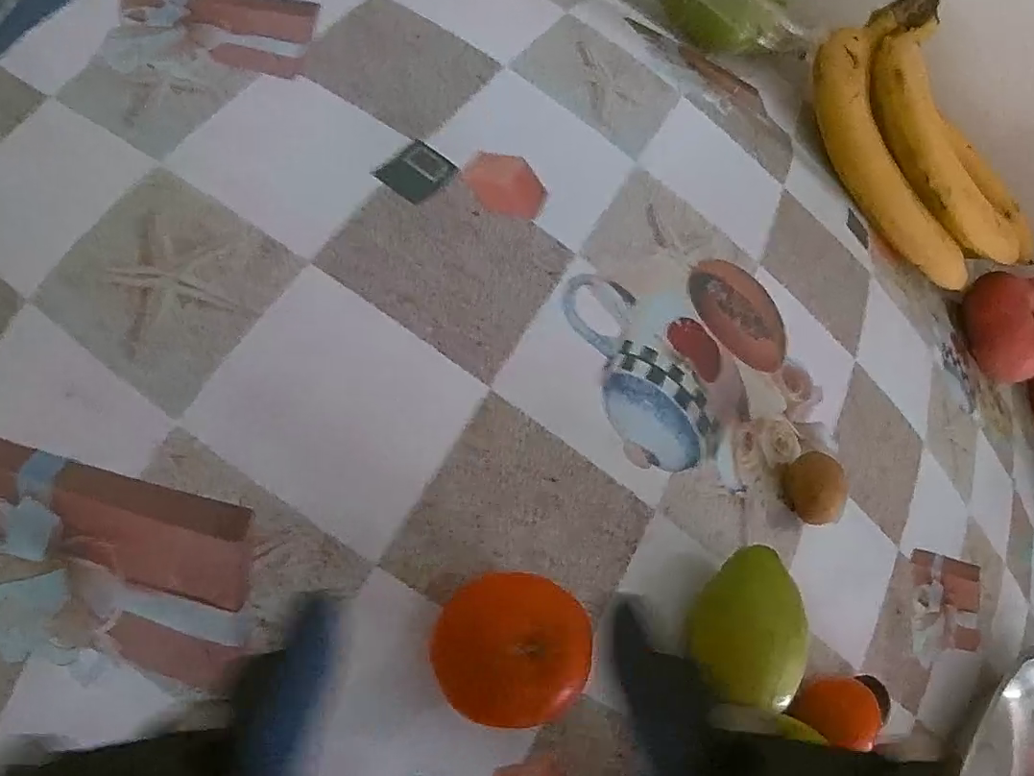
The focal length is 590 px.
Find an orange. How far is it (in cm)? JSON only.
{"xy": [509, 641], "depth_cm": 13.0}
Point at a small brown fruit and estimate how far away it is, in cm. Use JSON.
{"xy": [813, 480], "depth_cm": 18.1}
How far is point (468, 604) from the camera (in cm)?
13.6
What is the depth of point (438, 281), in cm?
17.4
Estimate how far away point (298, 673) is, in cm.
8.8
